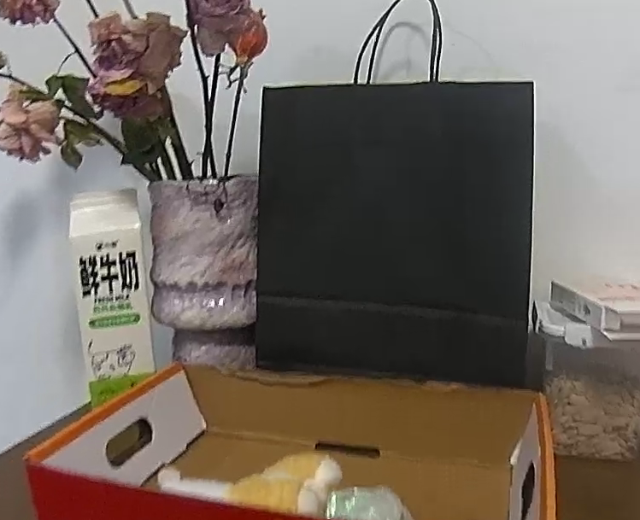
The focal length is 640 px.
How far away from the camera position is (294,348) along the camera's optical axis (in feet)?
1.973

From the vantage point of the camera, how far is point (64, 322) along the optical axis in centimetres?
83.5

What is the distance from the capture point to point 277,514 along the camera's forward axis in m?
0.315

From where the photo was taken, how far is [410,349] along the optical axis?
559 mm

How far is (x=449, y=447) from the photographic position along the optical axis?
0.516 m

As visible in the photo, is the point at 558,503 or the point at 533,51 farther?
the point at 533,51

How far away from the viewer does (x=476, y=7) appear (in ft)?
2.000

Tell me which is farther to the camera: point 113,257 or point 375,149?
point 113,257

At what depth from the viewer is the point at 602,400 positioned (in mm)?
510

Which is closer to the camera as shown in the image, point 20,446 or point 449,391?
point 449,391

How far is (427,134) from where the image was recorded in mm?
536

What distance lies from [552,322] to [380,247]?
0.537 feet

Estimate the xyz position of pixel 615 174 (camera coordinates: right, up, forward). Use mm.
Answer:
(292, 97, 587)

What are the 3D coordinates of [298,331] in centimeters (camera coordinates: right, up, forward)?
(-2.0, -6.8, 59.8)

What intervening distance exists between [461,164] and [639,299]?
187 mm

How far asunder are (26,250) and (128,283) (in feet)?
1.078

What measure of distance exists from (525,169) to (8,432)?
855mm

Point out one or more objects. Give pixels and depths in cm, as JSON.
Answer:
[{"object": "black paper bag", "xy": [396, 233], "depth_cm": 55.7}, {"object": "milk carton", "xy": [114, 301], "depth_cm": 60.5}, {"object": "yellow-and-white plush toy", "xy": [280, 476], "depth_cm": 37.7}]
